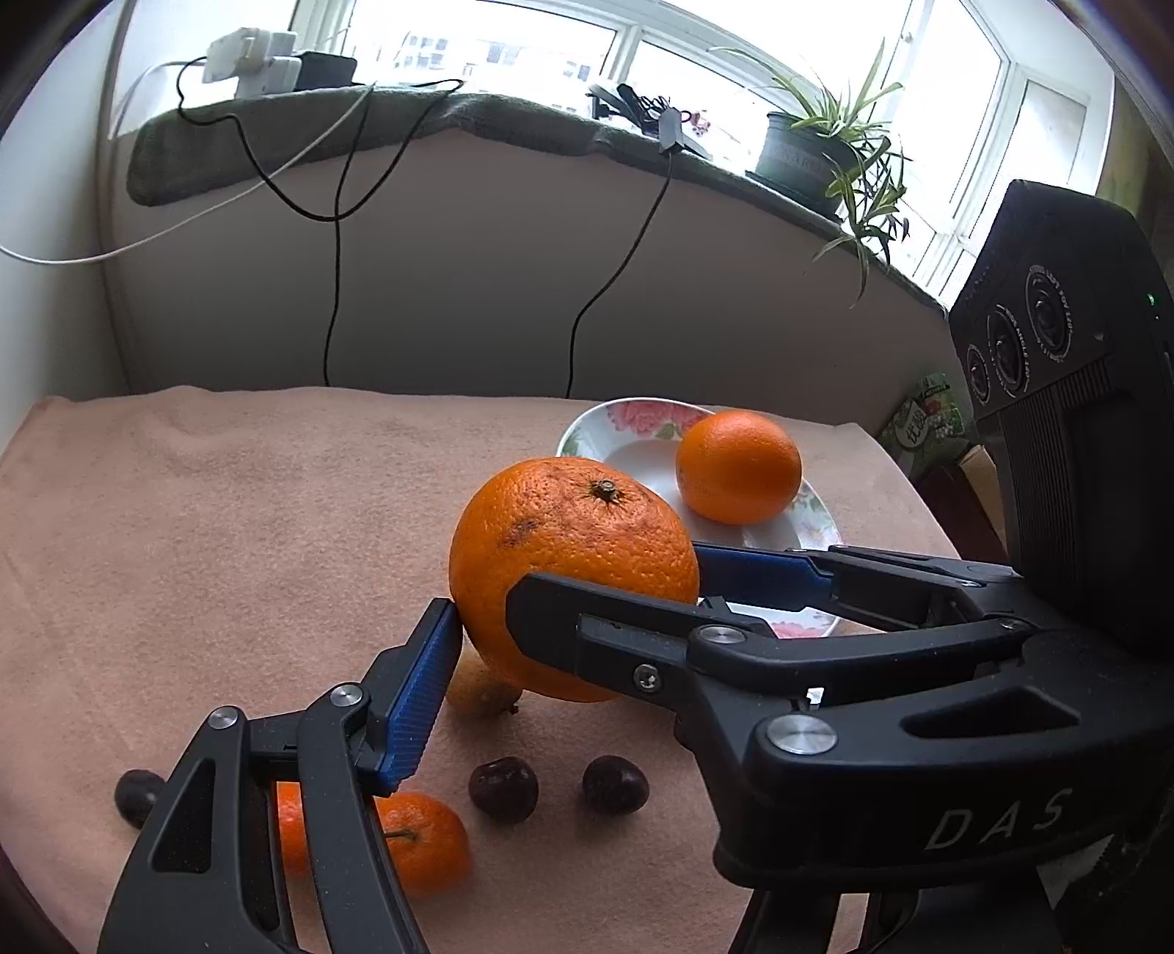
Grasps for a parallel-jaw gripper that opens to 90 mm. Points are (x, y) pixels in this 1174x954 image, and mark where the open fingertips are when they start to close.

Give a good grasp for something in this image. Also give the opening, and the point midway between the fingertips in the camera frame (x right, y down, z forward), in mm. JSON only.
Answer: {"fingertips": [[594, 732], [629, 840]], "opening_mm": 47, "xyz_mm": [12, 113, 143]}

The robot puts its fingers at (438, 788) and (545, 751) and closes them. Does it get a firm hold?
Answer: Yes

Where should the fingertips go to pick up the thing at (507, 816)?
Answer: [[444, 800], [557, 779]]

